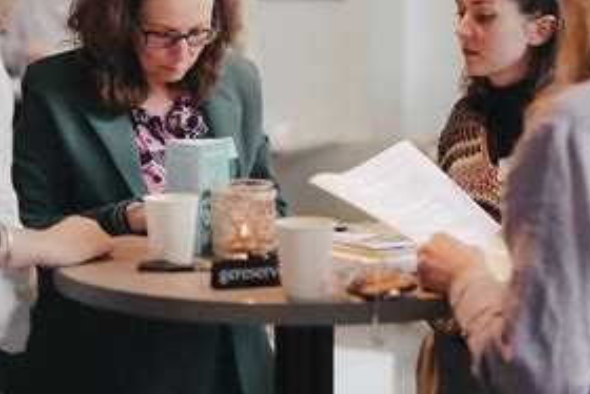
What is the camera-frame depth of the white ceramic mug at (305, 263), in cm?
228.9
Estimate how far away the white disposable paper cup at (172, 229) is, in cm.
251.0
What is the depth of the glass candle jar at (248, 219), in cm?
258.2
